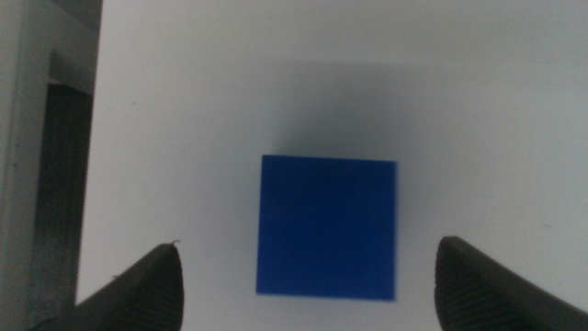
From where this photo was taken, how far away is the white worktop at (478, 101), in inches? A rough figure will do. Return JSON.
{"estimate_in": 8}
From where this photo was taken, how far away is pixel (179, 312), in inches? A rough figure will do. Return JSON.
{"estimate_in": 5}
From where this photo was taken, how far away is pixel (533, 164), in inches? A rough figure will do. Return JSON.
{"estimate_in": 8}
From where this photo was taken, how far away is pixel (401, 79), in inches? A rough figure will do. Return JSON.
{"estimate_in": 8}
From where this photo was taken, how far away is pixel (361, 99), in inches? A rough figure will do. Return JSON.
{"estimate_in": 8}
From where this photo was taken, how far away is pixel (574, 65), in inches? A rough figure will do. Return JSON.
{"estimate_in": 8}
